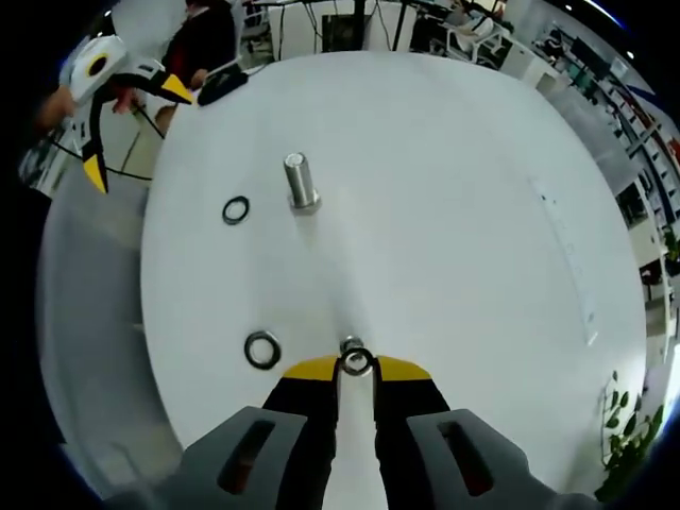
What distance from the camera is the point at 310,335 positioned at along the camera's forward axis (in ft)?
0.600

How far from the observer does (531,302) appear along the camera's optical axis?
0.197m

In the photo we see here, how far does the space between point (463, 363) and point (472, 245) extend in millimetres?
121

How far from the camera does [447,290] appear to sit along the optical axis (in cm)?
19.9

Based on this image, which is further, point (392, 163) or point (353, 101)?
point (353, 101)

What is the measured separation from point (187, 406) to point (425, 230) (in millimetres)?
311

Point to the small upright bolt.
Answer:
[349,344]

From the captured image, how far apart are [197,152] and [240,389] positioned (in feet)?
1.015

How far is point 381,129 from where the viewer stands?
262 mm

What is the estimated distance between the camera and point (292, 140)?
0.249 meters

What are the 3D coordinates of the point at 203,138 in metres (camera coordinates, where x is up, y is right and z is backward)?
(0.184, -0.219, -0.254)

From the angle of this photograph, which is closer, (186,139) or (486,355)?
(486,355)

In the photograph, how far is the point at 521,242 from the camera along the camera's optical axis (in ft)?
0.721

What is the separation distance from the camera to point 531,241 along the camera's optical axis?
222mm

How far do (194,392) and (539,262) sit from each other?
0.422 meters

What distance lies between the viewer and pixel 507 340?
0.603 feet

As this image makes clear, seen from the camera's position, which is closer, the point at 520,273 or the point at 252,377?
the point at 252,377

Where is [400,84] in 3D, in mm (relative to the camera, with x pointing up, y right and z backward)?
(317, 94, -308)
